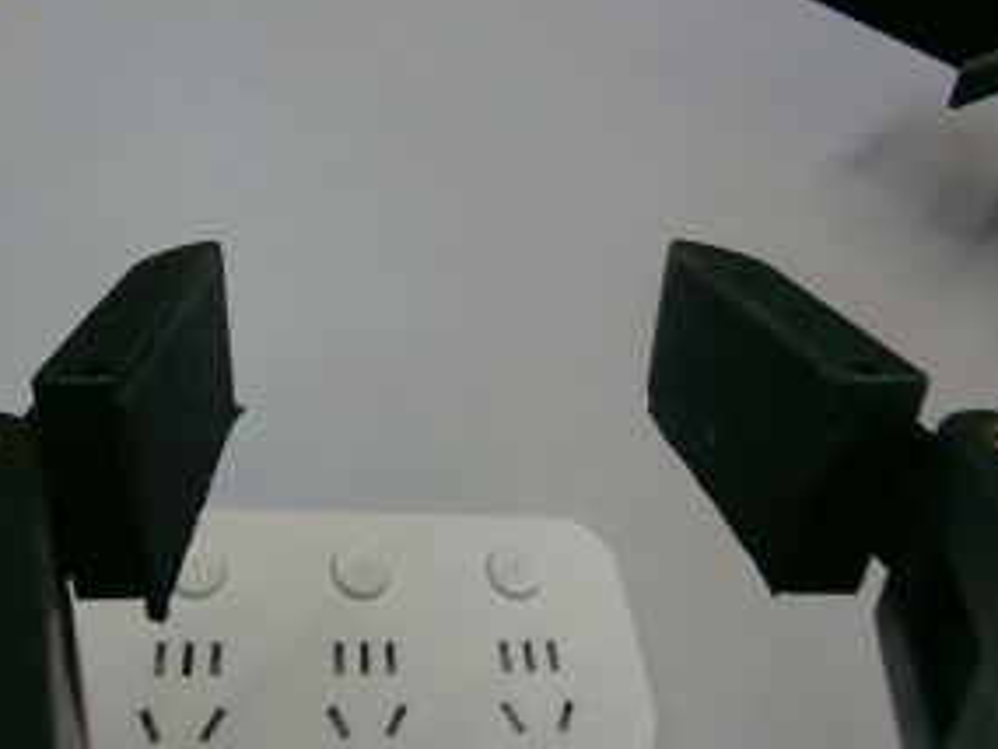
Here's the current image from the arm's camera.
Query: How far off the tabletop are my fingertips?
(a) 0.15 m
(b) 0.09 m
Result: (a) 0.15 m
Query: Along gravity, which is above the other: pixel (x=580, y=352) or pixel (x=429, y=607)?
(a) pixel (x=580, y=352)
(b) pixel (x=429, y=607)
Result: (b) pixel (x=429, y=607)
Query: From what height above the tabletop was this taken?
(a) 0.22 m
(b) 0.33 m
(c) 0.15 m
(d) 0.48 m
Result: (a) 0.22 m
